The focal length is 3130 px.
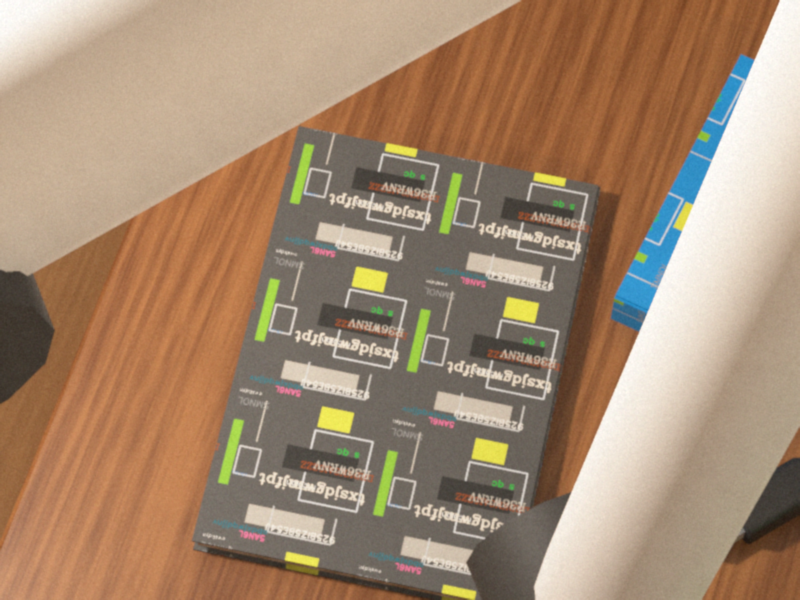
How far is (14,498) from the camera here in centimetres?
217.9

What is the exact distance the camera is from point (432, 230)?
1.212 meters

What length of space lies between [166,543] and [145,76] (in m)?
0.619

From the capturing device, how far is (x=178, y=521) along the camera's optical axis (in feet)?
3.853

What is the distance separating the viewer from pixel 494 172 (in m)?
1.222

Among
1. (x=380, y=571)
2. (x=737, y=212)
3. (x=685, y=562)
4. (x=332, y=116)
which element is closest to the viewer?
(x=737, y=212)

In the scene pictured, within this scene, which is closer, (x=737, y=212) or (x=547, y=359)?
(x=737, y=212)

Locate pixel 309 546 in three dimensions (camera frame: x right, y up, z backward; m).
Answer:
(-0.034, -0.091, -1.160)

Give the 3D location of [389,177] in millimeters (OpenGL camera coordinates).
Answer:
(-4, 48, -1221)

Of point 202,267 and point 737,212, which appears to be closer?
point 737,212

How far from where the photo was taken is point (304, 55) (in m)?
0.562

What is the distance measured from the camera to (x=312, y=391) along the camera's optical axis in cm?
118.5

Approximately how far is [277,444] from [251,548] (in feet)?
0.138

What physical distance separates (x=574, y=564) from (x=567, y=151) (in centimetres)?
34.1

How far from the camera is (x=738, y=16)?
1263 millimetres

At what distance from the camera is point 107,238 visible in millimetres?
2260

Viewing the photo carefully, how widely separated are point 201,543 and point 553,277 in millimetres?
171

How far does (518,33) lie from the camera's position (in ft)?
4.131

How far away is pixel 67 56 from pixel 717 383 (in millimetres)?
264

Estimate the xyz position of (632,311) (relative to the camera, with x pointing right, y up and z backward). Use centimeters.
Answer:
(8.9, -0.4, -119.4)

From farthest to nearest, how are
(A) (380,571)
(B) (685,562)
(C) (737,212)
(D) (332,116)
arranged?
1. (D) (332,116)
2. (A) (380,571)
3. (B) (685,562)
4. (C) (737,212)

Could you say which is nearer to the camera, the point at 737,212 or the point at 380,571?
the point at 737,212

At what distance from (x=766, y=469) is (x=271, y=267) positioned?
1.298ft
